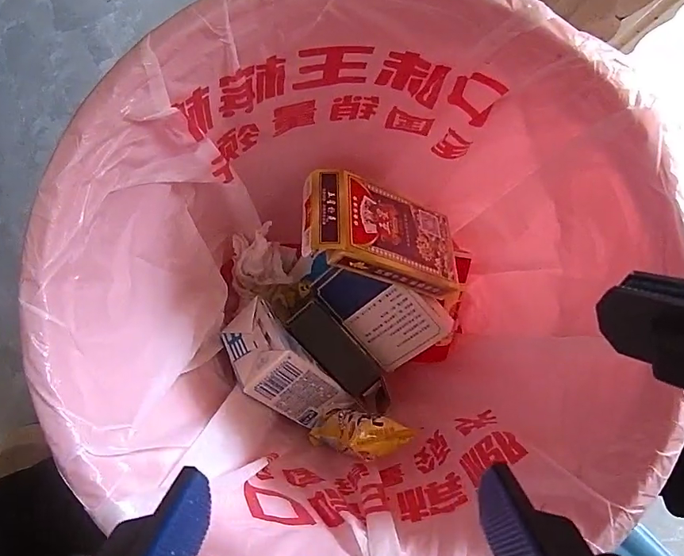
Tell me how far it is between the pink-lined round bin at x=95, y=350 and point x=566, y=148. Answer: ~0.217 m
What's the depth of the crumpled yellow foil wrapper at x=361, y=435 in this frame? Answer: ~0.261 m
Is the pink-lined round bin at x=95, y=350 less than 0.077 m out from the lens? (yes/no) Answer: no
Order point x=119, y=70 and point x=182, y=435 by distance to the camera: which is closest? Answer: point x=119, y=70
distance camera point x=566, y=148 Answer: ~0.205 m
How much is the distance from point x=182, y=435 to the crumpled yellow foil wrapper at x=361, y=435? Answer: ~0.103 m
